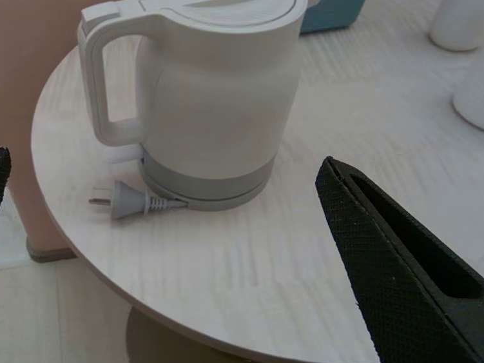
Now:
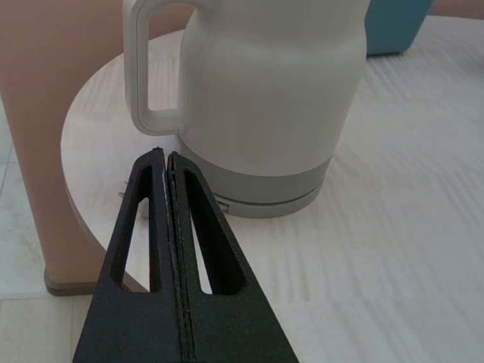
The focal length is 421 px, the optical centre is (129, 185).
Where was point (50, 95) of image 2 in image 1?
[15, 78]
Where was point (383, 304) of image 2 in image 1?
[318, 283]
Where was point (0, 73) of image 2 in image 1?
out of view
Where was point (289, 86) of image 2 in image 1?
[232, 107]
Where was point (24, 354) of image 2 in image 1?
[15, 319]
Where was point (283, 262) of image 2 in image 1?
[235, 251]
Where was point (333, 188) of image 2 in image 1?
[280, 175]
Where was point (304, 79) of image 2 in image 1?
[244, 100]
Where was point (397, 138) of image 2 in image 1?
[339, 119]
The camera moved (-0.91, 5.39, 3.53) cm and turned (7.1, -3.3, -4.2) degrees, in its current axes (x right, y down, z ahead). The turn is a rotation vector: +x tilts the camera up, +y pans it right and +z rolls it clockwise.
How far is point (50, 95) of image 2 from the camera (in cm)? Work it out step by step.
Same point in image 1: (15, 78)
Lens distortion: small
With the camera's turn undone = (15, 78) rotated by (-7.1, 3.3, 4.2) degrees = (49, 126)
Disparity in y = 126 - 95 = 31 px
Pixels from centre = 126 - 185 = -59 px
Depth = (focal length × move down - pixels from centre × move ahead) / disparity = (421 × 5.39 - (-59) × 3.53) / 31 = (2269.19 - (-208.27)) / 31 = 2477.46 / 31 = 79.9 cm
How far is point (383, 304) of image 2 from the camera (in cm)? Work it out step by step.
Same point in image 1: (318, 283)
Lens distortion: small
With the camera's turn undone = (318, 283) rotated by (-7.1, 3.3, 4.2) degrees = (346, 359)
Disparity in y = 359 - 304 = 55 px
Pixels from centre = 359 - 185 = 174 px
Depth = (focal length × move down - pixels from centre × move ahead) / disparity = (421 × 5.39 - 174 × 3.53) / 55 = (2269.19 - 614.22) / 55 = 1654.97 / 55 = 30.1 cm
